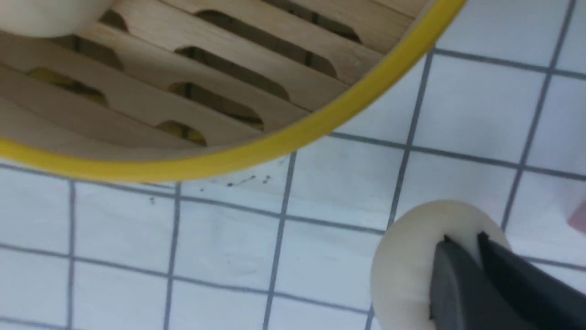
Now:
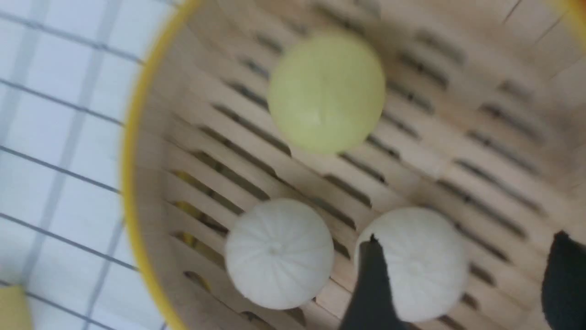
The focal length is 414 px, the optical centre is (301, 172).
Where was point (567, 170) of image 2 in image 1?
out of view
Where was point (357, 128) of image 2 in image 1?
out of view
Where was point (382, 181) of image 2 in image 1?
out of view
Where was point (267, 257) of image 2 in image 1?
out of view
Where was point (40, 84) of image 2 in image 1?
out of view
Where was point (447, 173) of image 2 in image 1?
out of view
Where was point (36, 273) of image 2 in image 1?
out of view
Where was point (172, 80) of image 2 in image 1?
out of view
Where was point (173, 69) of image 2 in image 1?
out of view
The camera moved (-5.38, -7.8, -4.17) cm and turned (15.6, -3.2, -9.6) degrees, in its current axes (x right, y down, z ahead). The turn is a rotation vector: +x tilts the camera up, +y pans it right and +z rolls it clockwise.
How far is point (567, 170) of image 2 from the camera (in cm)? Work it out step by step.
In image 1: out of view, so can't triangulate
Depth ≈ 18.1 cm
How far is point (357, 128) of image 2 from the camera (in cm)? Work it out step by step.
In image 1: out of view, so can't triangulate
Depth ≈ 18.1 cm
